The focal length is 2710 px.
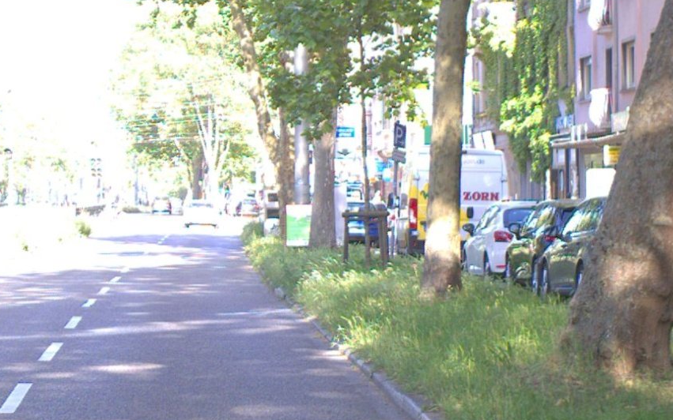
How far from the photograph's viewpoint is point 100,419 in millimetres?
18227

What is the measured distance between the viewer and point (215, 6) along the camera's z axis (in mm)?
74206

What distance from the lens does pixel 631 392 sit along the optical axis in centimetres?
1775

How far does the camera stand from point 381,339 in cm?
2545

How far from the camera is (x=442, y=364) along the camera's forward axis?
65.9 ft

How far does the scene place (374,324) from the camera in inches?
1054

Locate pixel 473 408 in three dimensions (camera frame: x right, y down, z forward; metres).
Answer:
(0.88, 1.28, 17.56)

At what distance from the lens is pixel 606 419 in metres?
15.2

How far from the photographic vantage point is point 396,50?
43.0 m

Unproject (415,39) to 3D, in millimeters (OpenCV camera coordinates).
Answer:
(1253, -2675, 43012)

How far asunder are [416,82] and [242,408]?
22.6m

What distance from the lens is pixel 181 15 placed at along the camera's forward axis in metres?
76.6

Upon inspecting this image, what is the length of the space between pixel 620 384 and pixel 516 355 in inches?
101

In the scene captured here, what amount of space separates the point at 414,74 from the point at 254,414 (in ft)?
76.4

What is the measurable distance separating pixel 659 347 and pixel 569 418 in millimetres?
3944

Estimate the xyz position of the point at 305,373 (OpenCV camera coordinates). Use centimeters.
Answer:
(-26, 139, 2315)
